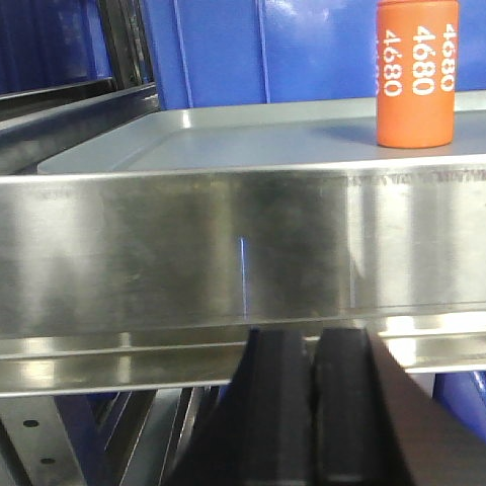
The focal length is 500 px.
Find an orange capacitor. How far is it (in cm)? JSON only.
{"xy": [416, 76], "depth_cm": 27.6}
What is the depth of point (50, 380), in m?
0.234
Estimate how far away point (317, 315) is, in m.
0.223
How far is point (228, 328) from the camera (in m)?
0.224
